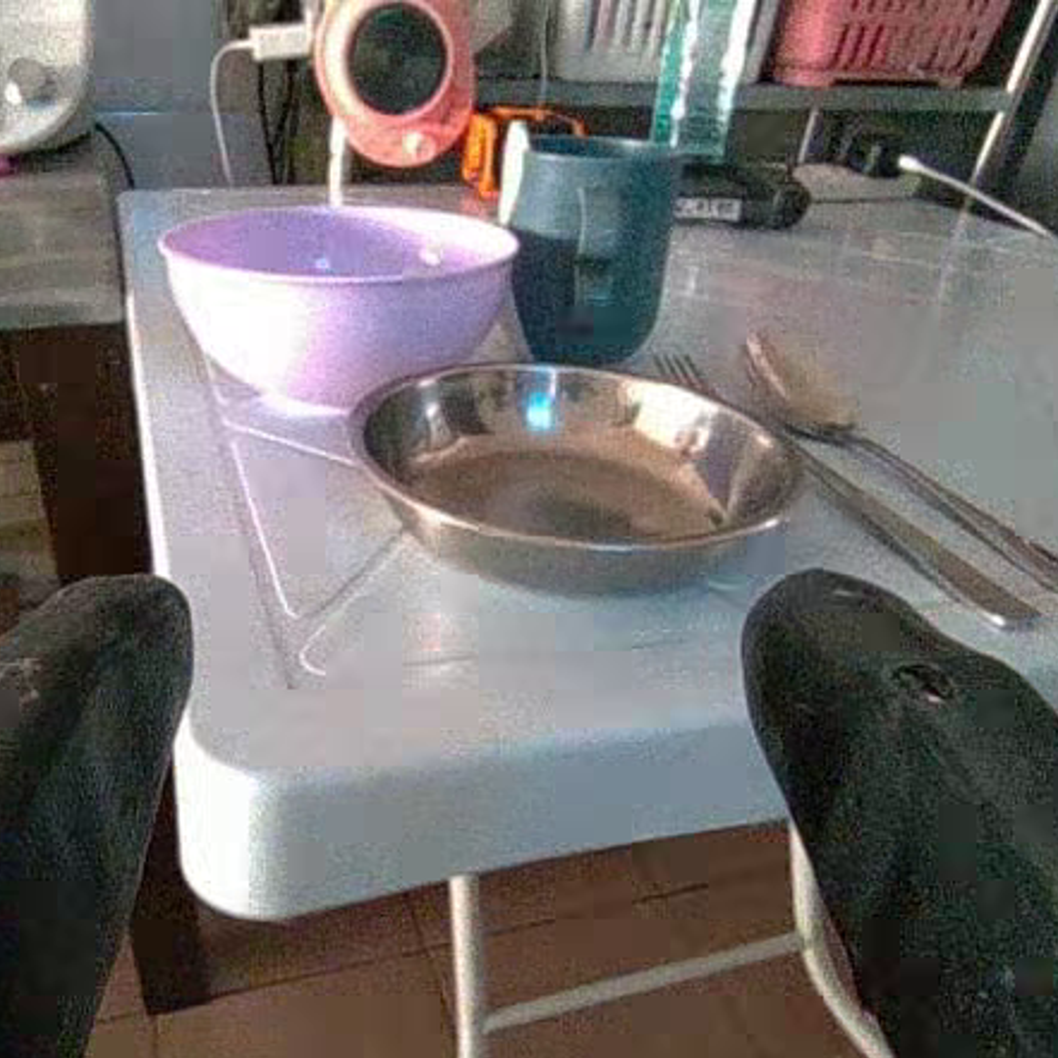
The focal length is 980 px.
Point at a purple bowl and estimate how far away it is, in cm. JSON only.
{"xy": [324, 305], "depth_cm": 33.5}
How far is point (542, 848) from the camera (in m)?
0.24
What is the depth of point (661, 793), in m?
0.24
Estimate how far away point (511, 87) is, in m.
0.87
